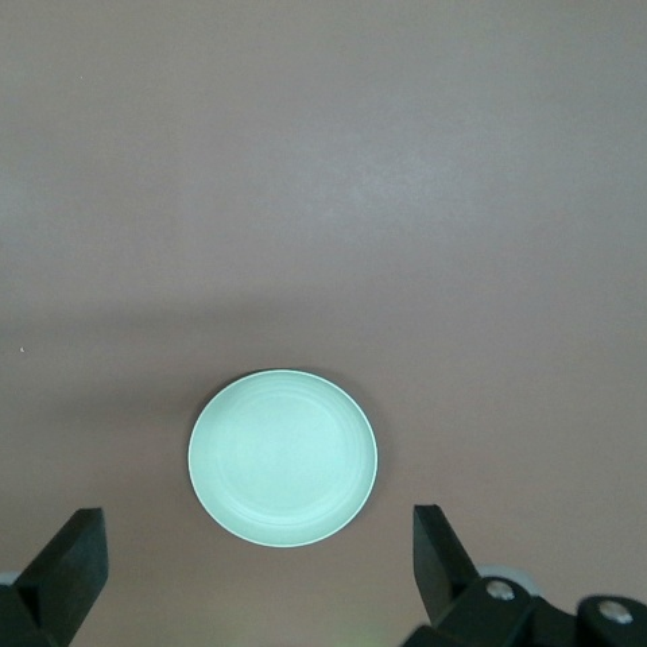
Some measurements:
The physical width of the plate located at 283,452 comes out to 22.4 centimeters.
